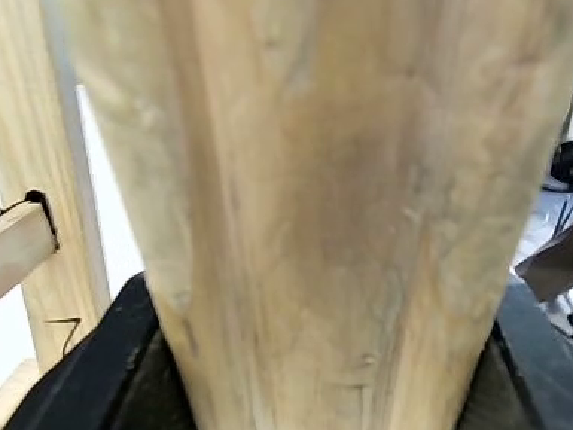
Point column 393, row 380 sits 6 centimetres from the camera.
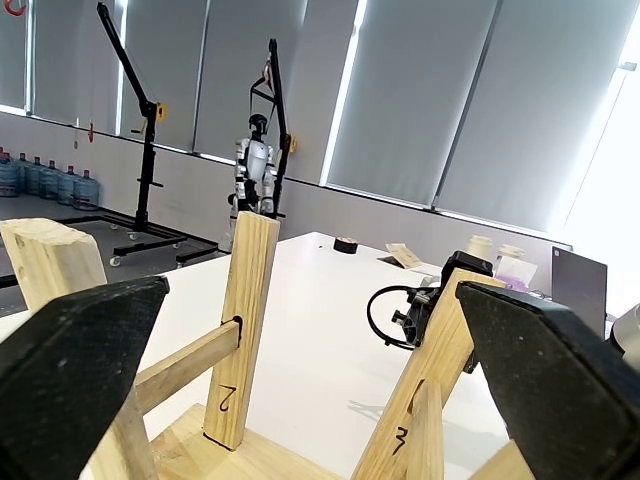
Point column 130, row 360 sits 8 centimetres from the camera.
